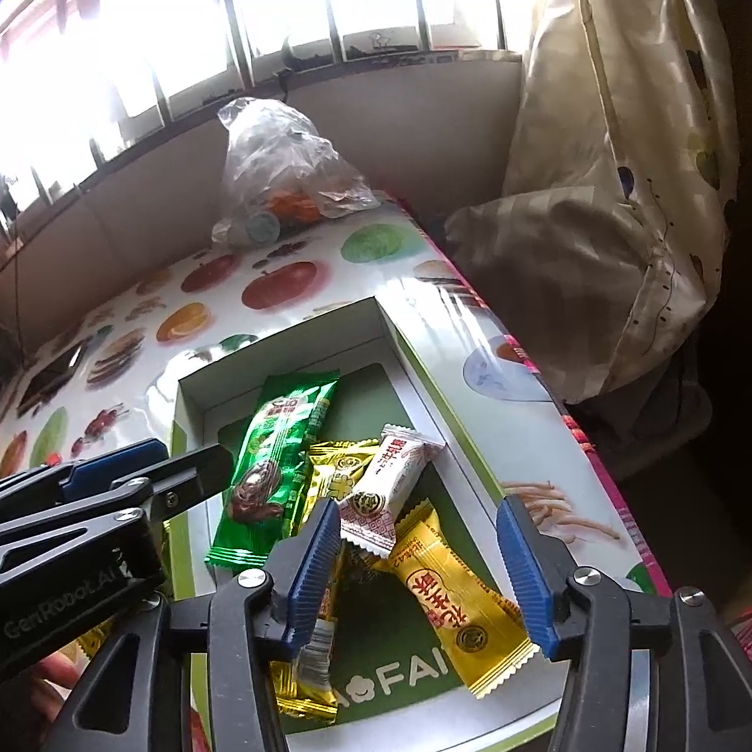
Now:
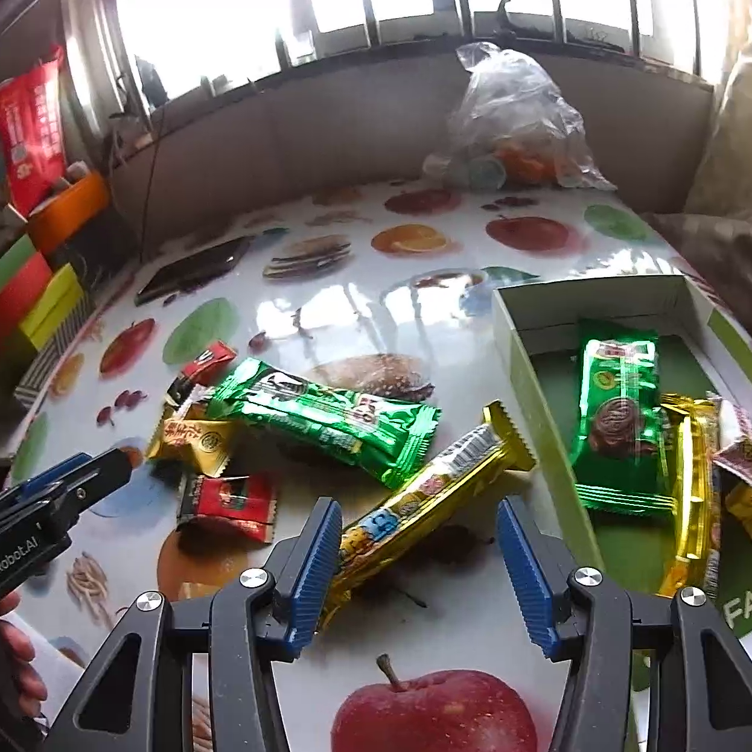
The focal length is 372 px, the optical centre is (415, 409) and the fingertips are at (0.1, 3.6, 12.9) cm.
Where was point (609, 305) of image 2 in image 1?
[293, 357]
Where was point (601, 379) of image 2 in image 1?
[254, 445]
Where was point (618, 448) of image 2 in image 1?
[249, 513]
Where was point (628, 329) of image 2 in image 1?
[310, 377]
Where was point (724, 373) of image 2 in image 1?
[422, 395]
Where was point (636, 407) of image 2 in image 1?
[275, 468]
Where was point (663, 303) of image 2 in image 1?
[363, 333]
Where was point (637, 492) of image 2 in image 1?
[265, 553]
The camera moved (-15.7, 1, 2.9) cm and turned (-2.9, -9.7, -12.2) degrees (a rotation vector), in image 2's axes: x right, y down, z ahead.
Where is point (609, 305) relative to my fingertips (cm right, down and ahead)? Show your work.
Same point in image 1: (293, 357)
Lens distortion: too large to triangulate
Depth by eye ~ 21.3 cm
Right of the camera ~ 12.7 cm
Down from the camera ~ -6.8 cm
From the fingertips = (right, down, depth) - fingertips = (12.7, -6.8, 21.3) - (0.1, 3.6, 12.9) = (12.6, -10.4, 8.4) cm
Would closing now pinch that exact spot? no
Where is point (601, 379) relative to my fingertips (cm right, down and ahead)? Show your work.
Same point in image 1: (254, 445)
Lens distortion: too large to triangulate
Depth by eye ~ 18.0 cm
Right of the camera ~ 9.9 cm
Down from the camera ~ -1.6 cm
From the fingertips = (right, down, depth) - fingertips = (9.9, -1.6, 18.0) - (0.1, 3.6, 12.9) = (9.8, -5.2, 5.1) cm
Would closing now pinch that exact spot? no
